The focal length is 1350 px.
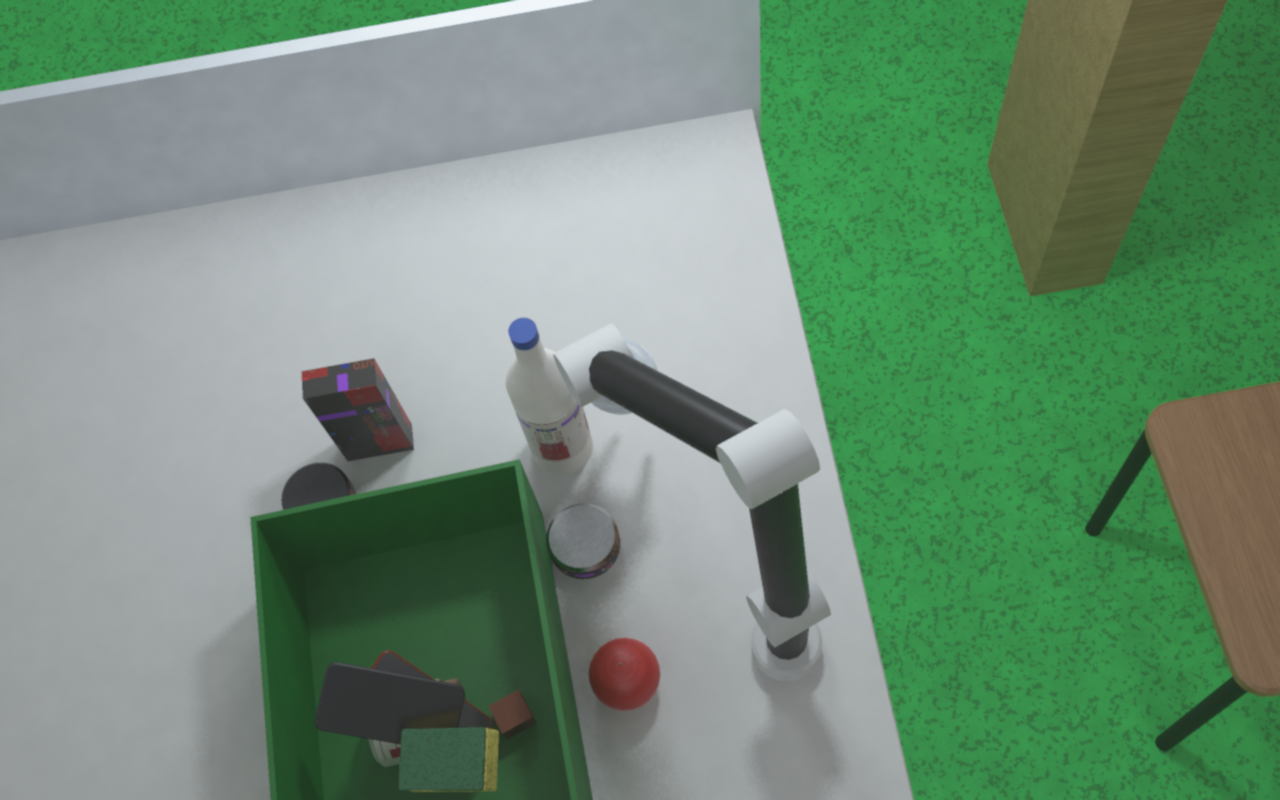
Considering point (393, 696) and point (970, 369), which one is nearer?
point (393, 696)

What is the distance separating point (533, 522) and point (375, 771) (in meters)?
0.33

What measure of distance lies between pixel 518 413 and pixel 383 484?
0.815 feet

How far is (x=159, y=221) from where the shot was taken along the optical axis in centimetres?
186.5

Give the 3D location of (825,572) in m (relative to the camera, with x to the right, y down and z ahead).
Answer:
(0.215, 0.200, 1.569)

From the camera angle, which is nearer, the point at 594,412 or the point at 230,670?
the point at 230,670

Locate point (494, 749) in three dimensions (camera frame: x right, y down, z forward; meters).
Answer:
(-0.147, 0.352, 1.366)

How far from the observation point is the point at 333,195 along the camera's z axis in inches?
73.20

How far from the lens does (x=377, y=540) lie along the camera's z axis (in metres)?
1.59

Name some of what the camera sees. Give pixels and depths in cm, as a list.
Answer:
- box [358,409]: 156.3 cm
- can [583,541]: 157.4 cm

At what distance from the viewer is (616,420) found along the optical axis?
65.97 inches

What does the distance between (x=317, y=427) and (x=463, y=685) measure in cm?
39.1

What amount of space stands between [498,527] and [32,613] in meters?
0.57

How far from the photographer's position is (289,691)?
1460 mm

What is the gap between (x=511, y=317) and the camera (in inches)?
68.97

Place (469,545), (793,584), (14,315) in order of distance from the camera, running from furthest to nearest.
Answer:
(14,315), (469,545), (793,584)

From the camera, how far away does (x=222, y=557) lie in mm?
1642

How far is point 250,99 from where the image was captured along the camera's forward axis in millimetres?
1695
